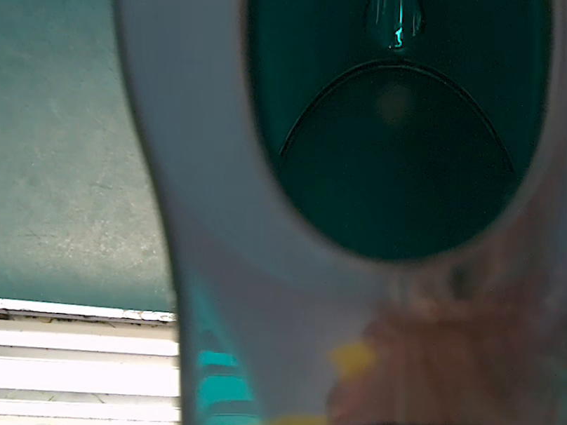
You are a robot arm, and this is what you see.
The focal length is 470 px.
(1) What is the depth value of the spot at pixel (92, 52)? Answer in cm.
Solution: Approximately 28.2 cm.
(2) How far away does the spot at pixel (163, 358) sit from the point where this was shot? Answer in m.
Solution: Estimated at 0.330 m.
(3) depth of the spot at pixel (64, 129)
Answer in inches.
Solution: Its depth is about 11.5 in.
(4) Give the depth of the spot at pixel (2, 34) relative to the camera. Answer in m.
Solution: Roughly 0.283 m.
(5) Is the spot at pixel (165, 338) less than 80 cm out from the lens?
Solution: yes
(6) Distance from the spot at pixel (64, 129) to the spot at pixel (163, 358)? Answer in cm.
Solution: 14.2 cm
